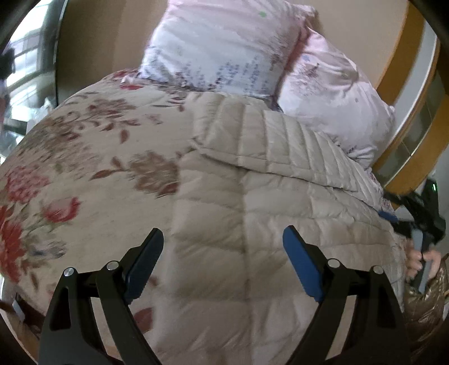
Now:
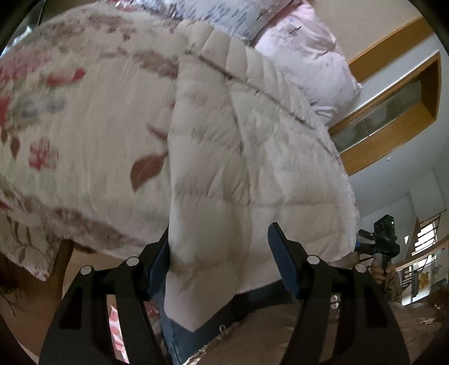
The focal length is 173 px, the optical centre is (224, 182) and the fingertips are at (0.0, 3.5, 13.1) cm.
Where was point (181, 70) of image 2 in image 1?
[181, 185]
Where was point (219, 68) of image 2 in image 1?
[229, 164]
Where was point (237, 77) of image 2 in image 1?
[254, 169]
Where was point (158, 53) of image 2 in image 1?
[159, 154]
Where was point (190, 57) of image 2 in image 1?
[193, 157]
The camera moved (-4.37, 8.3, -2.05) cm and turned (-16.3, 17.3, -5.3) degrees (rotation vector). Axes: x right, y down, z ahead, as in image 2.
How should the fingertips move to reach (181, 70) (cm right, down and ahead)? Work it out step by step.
Match in image 1: (181, 185)
Lens distortion: too large to triangulate
Depth by eye: about 17.2 cm
Right of the camera: about -5.1 cm
Down from the camera: about -13.5 cm
Offset = (right, down, depth) - fingertips = (-5.1, -13.5, 17.2) - (0.0, 3.5, 13.1) = (-5.1, -17.0, 4.1) cm
If I closed now, would that point be between the fingertips? no
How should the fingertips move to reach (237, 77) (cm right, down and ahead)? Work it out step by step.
Match in image 1: (254, 169)
Lens distortion: too large to triangulate
Depth by eye: about 23.9 cm
Right of the camera: about 2.1 cm
Down from the camera: about -16.7 cm
Offset = (right, down, depth) - fingertips = (2.1, -16.7, 23.9) - (0.0, 3.5, 13.1) = (2.1, -20.2, 10.8) cm
If I closed now, would that point be between the fingertips? no
